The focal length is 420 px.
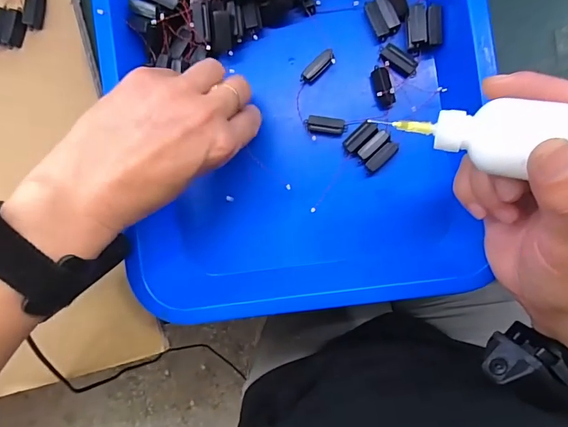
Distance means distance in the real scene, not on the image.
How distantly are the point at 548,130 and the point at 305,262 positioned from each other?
19.3 cm

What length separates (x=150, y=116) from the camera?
229 millimetres

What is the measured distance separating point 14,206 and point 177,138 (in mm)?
87

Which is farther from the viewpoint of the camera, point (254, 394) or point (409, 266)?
point (254, 394)

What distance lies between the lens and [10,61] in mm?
513

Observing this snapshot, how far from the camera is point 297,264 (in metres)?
0.331

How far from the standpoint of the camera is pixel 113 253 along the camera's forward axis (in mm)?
294

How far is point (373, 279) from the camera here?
317mm

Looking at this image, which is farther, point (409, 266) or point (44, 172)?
point (409, 266)

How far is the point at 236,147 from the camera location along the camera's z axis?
25.5 cm

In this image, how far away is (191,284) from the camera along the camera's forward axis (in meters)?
0.313

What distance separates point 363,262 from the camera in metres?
0.321

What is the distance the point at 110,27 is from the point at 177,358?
0.945 metres

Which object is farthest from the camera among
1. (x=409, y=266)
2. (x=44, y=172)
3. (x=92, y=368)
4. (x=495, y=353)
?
(x=92, y=368)

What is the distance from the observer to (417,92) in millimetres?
311

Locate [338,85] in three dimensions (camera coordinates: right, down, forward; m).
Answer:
(0.043, -0.102, 0.325)

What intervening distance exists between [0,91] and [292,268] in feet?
1.457

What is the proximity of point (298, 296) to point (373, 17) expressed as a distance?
222 millimetres

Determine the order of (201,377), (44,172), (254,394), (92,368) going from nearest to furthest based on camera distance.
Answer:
1. (44,172)
2. (92,368)
3. (254,394)
4. (201,377)

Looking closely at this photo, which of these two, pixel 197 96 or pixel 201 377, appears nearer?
pixel 197 96

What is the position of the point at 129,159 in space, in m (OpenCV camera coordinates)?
(-0.085, -0.030, 0.230)

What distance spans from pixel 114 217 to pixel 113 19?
16.0 centimetres

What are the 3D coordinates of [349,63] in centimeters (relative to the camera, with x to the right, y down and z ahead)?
(5.2, -11.8, 32.3)
